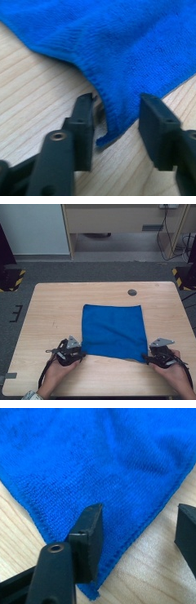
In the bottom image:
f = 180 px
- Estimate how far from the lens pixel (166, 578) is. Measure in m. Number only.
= 0.099
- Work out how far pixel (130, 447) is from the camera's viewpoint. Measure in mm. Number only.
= 117
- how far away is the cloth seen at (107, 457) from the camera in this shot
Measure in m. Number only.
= 0.119
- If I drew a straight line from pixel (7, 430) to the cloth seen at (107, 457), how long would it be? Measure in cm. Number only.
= 8.0
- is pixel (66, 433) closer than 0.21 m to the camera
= Yes.
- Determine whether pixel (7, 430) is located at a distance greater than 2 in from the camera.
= Yes.
